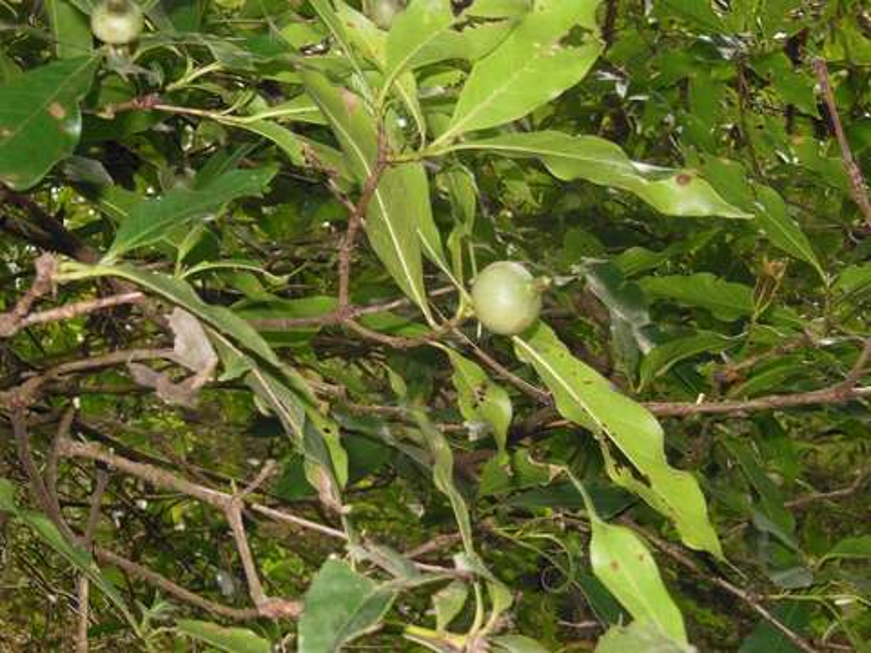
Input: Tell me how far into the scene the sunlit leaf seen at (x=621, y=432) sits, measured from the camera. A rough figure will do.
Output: Roughly 73 centimeters
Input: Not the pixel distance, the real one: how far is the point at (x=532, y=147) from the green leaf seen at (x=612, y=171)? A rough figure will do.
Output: Roughly 3 centimeters
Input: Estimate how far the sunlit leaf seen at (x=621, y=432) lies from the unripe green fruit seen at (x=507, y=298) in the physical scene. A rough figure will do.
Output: Roughly 8 centimeters
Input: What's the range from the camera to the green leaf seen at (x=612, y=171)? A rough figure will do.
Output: Roughly 69 centimeters
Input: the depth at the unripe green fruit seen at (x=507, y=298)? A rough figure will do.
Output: Roughly 69 centimeters
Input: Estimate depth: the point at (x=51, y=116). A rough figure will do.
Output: Roughly 68 centimeters
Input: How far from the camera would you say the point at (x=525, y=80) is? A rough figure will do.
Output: Roughly 67 centimeters
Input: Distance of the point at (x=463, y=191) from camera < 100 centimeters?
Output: Yes
